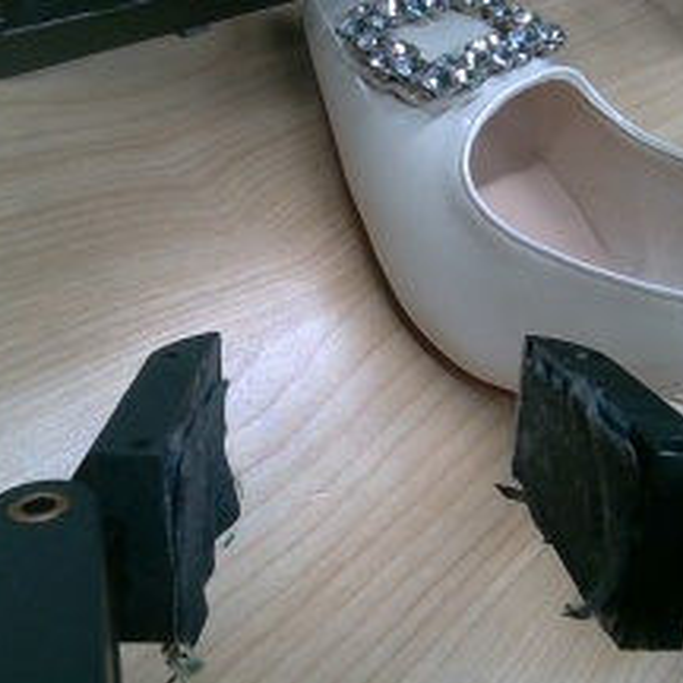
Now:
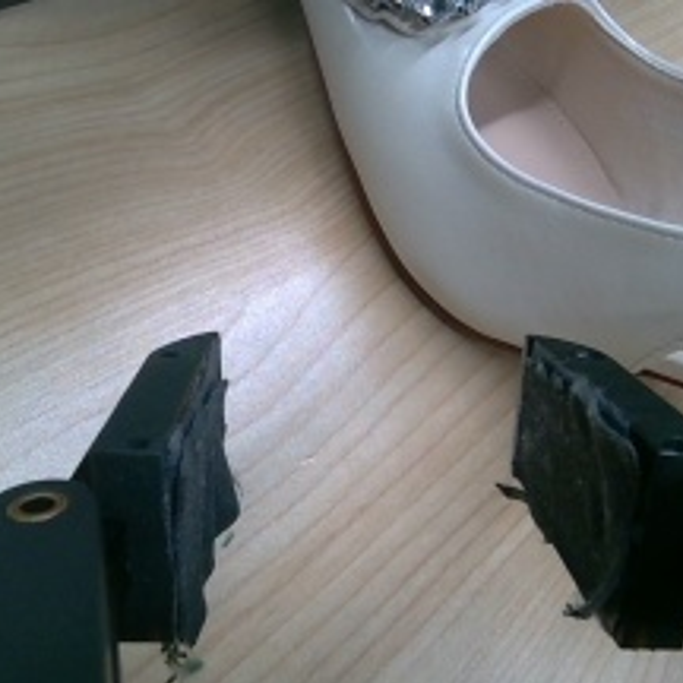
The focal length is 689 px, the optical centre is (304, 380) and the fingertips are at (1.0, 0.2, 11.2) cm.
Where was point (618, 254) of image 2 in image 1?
[606, 310]
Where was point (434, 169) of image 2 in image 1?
[437, 225]
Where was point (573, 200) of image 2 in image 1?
[565, 259]
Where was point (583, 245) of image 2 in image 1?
[573, 299]
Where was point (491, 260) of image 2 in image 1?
[490, 311]
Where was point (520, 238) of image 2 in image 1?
[516, 292]
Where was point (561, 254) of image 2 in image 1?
[554, 308]
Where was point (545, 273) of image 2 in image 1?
[539, 324]
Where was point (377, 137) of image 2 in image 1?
[385, 195]
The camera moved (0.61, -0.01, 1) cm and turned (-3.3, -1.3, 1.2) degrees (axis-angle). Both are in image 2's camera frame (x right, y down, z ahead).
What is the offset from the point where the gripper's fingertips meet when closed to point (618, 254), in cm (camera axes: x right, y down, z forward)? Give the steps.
Match in image 1: (606, 310)
Lens distortion: small
With the camera's turn undone = (606, 310) rotated by (3.3, 1.3, -1.2) degrees = (625, 262)
Parallax in y = 262 − 254 = 8 px, too small to triangulate
Estimated depth ≈ 12.9 cm
Right of the camera = (x − centre x) × depth / focal length = (618 − 304) × 12.9 / 689 = 5.9 cm
Down from the camera = (y − centre y) × depth / focal length = (254 − 380) × 12.9 / 689 = -2.4 cm
Offset = (right, down, depth) − fingertips = (5.9, -2.4, 12.9) − (1.0, 0.2, 11.2) = (4.9, -2.6, 1.7) cm
Between the fingers? no
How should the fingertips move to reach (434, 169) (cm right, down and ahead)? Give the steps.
Match in image 1: (437, 225)
Lens distortion: small
With the camera's turn undone = (437, 225) rotated by (3.3, 1.3, -1.2) degrees = (452, 179)
Parallax in x = 452 − 434 = 18 px
Pixels from centre = 452 − 304 = 148 px
Depth = (focal length × move right − pixels from centre × move ahead) / parallax = (689 × 0.61 − 148 × 1) / 18 = (420.29 − 148) / 18 = 272.29 / 18 = 15.1 cm
Right of the camera = (x − centre x) × depth / focal length = (434 − 304) × 15.1 / 689 = 2.8 cm
Down from the camera = (y − centre y) × depth / focal length = (169 − 380) × 15.1 / 689 = -4.6 cm
Offset = (right, down, depth) − fingertips = (2.8, -4.6, 15.1) − (1.0, 0.2, 11.2) = (1.8, -4.8, 3.9) cm
Between the fingers? no
